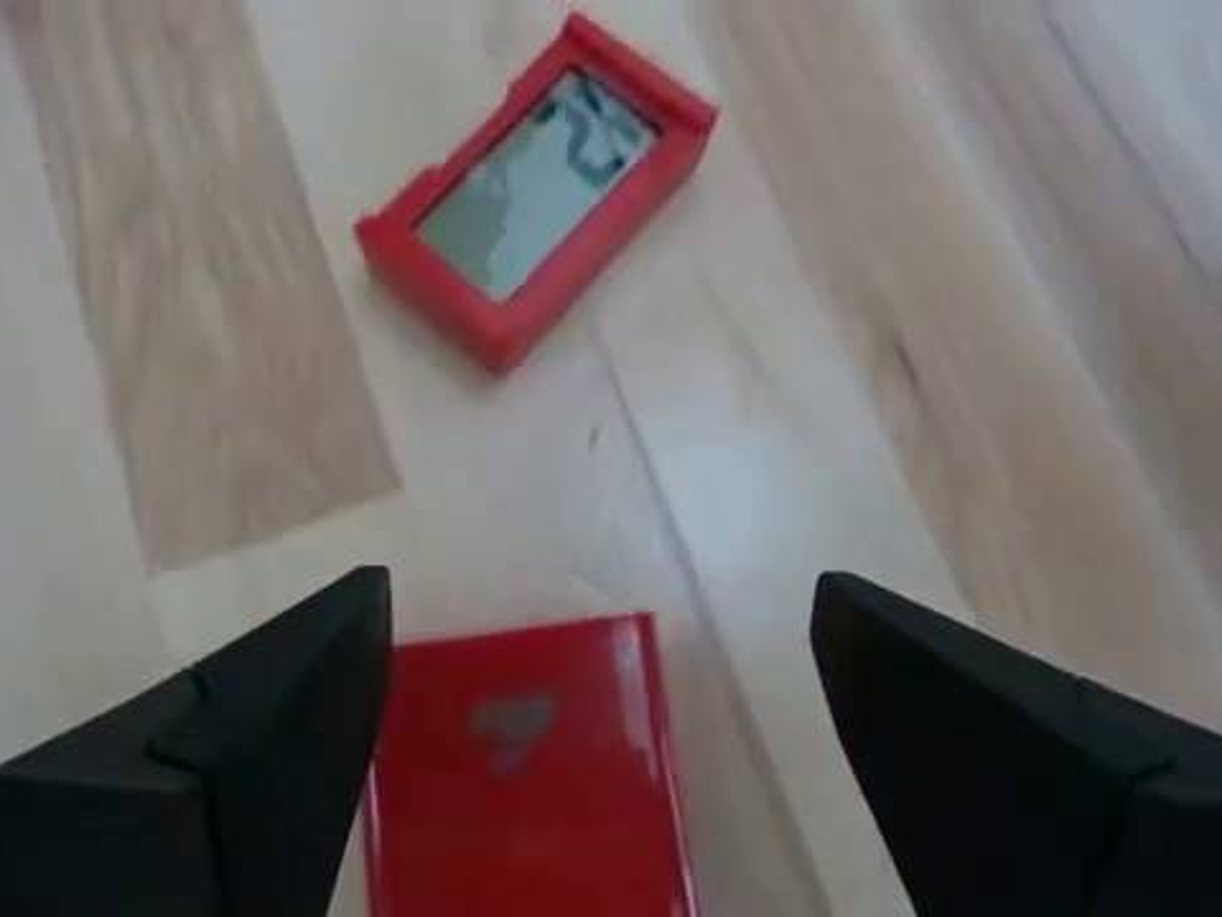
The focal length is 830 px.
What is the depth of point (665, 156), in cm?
15.1
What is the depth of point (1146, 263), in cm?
16.5
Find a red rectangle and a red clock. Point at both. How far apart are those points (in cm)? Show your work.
Red rectangle: pixel (523, 813), depth ≈ 12.4 cm
Red clock: pixel (507, 225), depth ≈ 14.8 cm
Gap across the image ≈ 9.6 cm
Depth gap = 14.8 - 12.4 = 2.4 cm
Straight-line distance = √(gap across the image² + depth gap²) = √(9.6² + 2.4²) = 9.9 cm
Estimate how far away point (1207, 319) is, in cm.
16.2
